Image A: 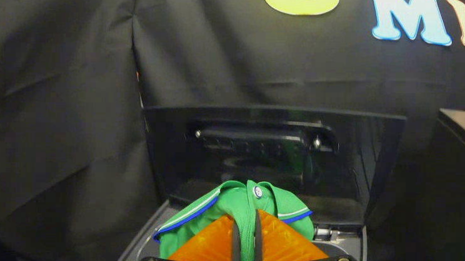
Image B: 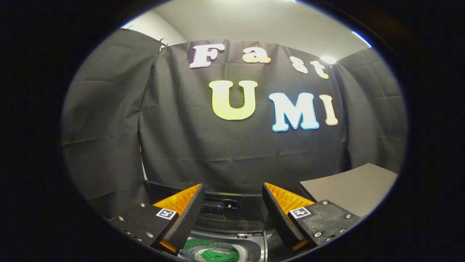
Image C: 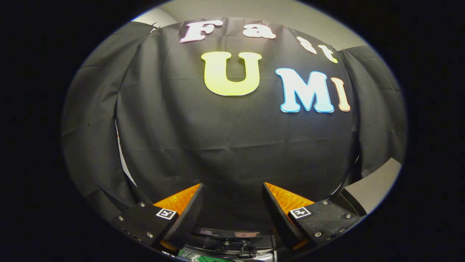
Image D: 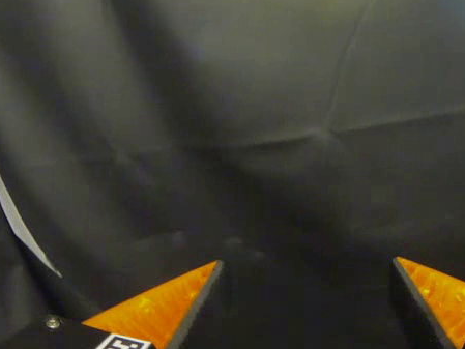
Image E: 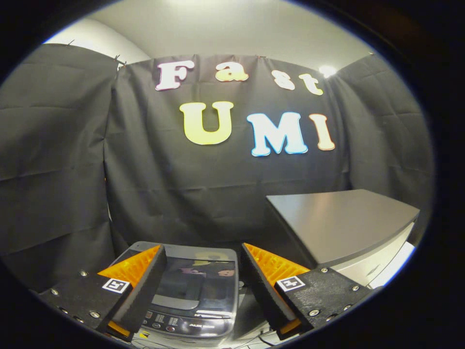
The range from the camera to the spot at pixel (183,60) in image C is forty-six centimetres.
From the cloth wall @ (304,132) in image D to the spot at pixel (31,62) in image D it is forty-four centimetres.
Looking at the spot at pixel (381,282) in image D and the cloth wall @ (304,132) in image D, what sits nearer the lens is the cloth wall @ (304,132) in image D.
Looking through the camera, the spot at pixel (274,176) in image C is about fifty-seven centimetres away.
